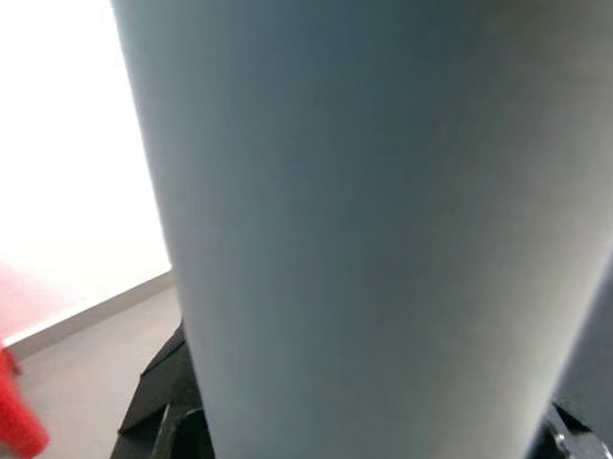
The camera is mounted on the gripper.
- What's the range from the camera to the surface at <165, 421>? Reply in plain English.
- Close to 6.3 centimeters.
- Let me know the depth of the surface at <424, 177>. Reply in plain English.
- It's roughly 4.2 centimeters from the lens.
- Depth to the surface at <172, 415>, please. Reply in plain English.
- I'd estimate 6.4 centimeters.
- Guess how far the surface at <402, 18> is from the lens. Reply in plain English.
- About 3.6 centimeters.
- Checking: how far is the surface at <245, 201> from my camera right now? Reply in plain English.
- Close to 4.7 centimeters.
